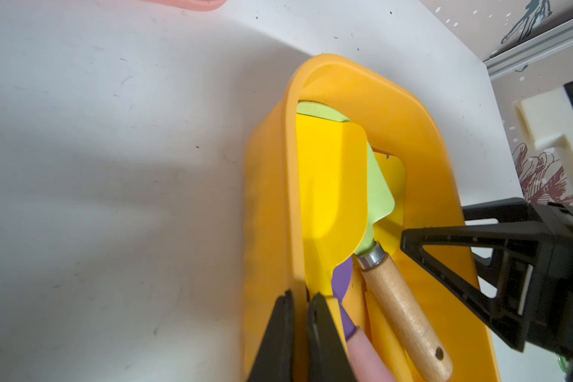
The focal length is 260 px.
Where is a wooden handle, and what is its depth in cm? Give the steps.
Pixel: (383, 278)
Opposite edges: (395, 331), (424, 314)
Size in the image = √((424 − 395)² + (331 − 314)²) = 34 px
Real size ≈ 2.1 cm
Distance = focal length × real size / size in the image = 260 × 2.1 / 34 = 16.1 cm
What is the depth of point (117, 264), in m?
0.114
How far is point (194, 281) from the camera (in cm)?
13.1
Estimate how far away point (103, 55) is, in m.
0.131
